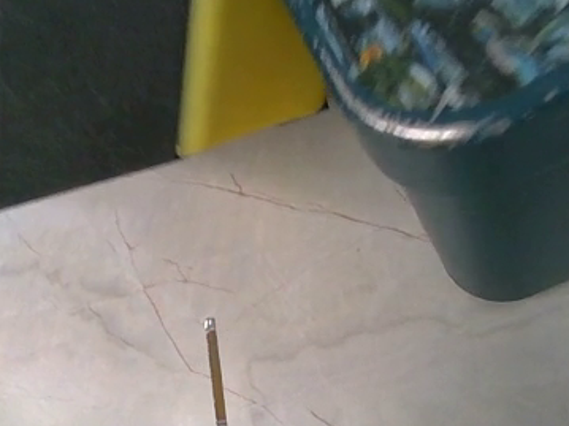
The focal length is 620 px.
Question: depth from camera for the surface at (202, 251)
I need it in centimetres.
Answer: 17.6 cm

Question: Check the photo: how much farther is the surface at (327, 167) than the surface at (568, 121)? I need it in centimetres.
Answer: 9.9 cm

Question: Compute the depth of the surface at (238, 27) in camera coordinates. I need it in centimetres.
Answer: 10.7 cm

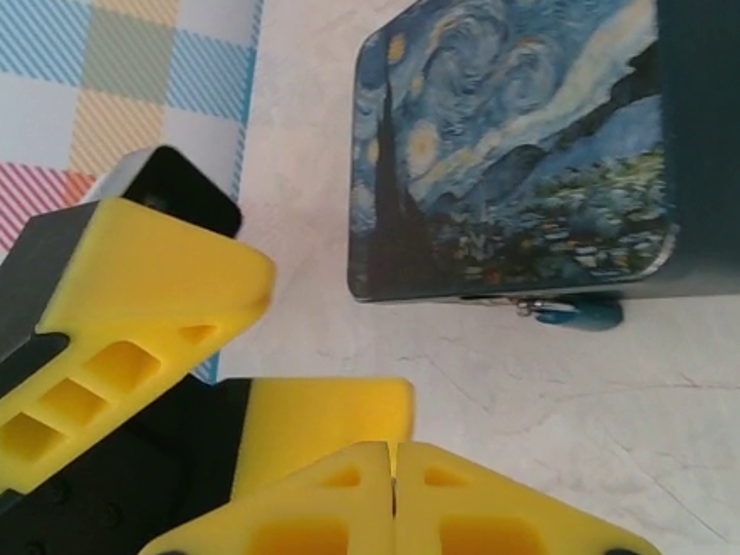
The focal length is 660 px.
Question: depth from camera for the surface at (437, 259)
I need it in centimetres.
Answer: 25.2 cm

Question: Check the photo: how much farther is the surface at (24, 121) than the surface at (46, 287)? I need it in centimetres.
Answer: 52.7 cm

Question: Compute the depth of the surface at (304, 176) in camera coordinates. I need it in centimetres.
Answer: 54.9 cm

